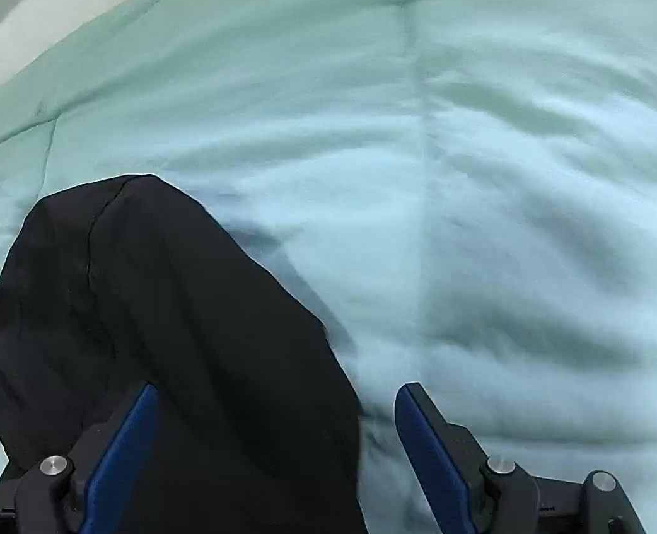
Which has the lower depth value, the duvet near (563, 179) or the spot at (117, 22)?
duvet near (563, 179)
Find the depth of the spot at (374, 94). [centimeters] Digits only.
17.5
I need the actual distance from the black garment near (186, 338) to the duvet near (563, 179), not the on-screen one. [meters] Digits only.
0.169
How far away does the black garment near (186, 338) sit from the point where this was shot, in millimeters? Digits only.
152
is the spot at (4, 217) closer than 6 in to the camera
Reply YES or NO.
NO
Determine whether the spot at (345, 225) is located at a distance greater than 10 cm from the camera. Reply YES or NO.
YES
